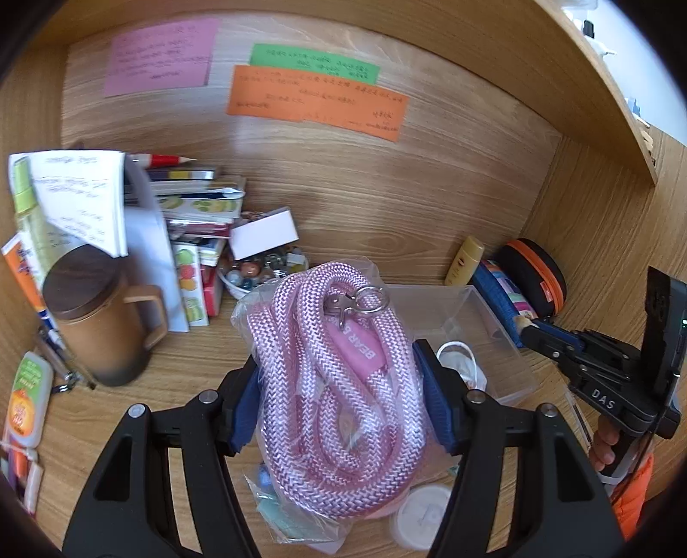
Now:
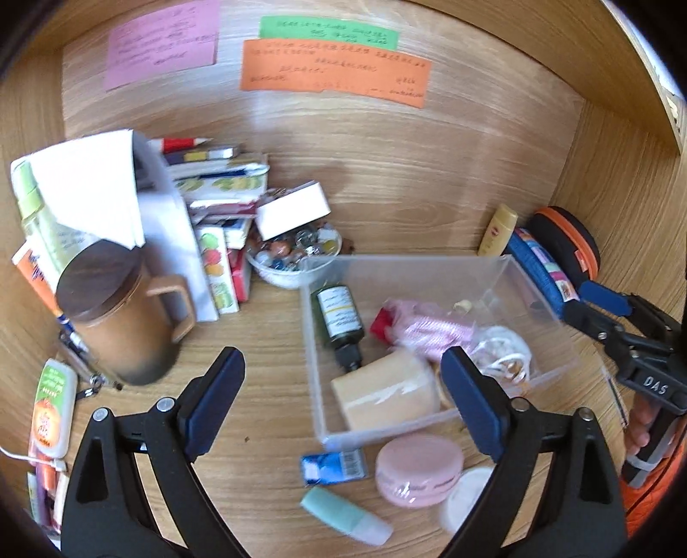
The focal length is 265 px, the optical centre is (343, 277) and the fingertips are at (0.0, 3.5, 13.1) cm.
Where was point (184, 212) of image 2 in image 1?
[164, 228]
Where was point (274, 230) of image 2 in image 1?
[245, 252]
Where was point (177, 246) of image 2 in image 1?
[155, 258]
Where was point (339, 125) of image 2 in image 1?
[315, 154]
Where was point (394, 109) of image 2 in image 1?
[369, 142]
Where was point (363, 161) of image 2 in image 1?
[336, 190]
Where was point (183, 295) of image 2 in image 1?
[158, 306]
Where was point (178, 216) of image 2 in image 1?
[158, 232]
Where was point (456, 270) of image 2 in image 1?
[419, 298]
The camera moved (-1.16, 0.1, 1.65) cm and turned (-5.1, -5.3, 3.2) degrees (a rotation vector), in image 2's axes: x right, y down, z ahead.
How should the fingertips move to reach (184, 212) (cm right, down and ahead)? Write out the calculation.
Match in image 1: (164, 228)
Lens distortion: too large to triangulate
Depth ≈ 16.4 cm
Right of the camera ≈ -11.6 cm
Down from the camera ≈ -4.8 cm
Offset = (right, down, depth) - fingertips = (-11.6, -4.8, 16.4) - (0.0, 3.5, 13.1) = (-11.6, -8.3, 3.3) cm
Is that point where the fingertips would close? no
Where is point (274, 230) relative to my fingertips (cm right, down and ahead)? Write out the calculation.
Match in image 1: (245, 252)
Lens distortion: small
With the camera's turn undone = (245, 252) rotated by (5.1, 5.3, -3.2) degrees = (269, 234)
Disparity in x = 269 - 274 = -5 px, too small to triangulate
Depth ≈ 25.2 cm
Right of the camera ≈ -6.8 cm
Down from the camera ≈ -4.6 cm
Offset = (right, down, depth) - fingertips = (-6.8, -4.6, 25.2) - (0.0, 3.5, 13.1) = (-6.8, -8.1, 12.1) cm
Is that point where the fingertips would close? no
